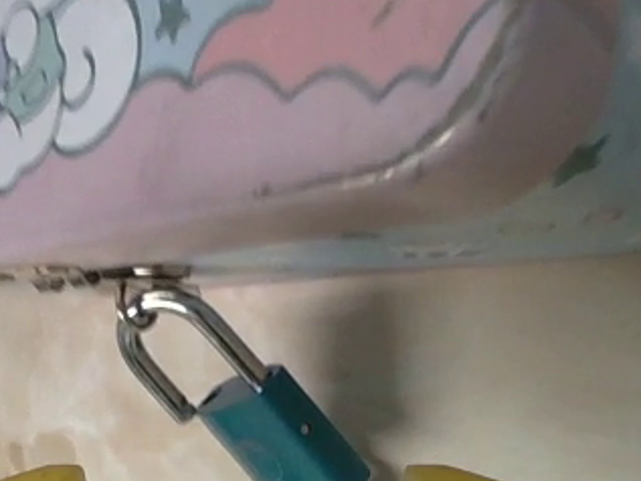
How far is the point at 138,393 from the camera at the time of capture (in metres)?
0.200

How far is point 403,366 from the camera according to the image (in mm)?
148

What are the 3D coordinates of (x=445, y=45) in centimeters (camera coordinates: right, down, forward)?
(0.9, -1.4, 5.9)

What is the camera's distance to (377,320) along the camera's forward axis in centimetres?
15.3

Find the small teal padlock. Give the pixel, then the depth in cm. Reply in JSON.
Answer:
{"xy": [282, 443], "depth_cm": 13.2}

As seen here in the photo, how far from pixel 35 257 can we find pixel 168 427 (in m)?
0.102

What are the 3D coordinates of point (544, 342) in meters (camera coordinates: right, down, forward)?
(0.035, 0.016, 0.131)

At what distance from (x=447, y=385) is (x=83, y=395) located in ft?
0.380

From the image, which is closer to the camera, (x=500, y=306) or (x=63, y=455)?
(x=500, y=306)

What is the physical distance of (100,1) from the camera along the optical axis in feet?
0.296

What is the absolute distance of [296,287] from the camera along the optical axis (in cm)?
16.7

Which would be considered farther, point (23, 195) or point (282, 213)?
point (23, 195)

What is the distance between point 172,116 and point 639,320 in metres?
0.079

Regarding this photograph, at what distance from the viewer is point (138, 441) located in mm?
197

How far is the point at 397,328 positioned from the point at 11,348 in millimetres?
149

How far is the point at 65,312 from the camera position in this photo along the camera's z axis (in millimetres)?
227

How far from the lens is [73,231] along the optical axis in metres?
0.090

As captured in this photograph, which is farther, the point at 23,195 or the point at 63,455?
the point at 63,455
